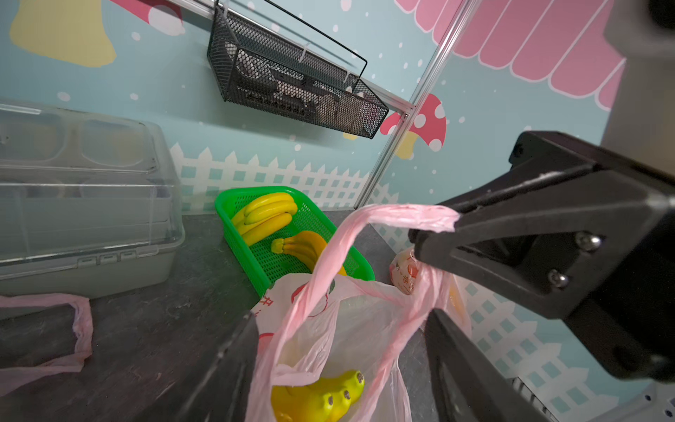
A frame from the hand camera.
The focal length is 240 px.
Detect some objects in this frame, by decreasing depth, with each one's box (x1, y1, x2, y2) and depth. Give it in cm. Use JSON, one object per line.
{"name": "yellow banana", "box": [243, 192, 293, 216], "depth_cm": 59.0}
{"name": "yellow banana", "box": [283, 244, 318, 264], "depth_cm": 58.7}
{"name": "yellow banana", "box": [242, 212, 292, 246], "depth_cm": 58.1}
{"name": "yellow banana", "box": [244, 200, 298, 225], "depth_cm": 56.7}
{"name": "green plastic basket", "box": [215, 186, 375, 297], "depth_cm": 55.9}
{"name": "yellow banana", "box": [284, 230, 327, 256], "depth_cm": 55.8}

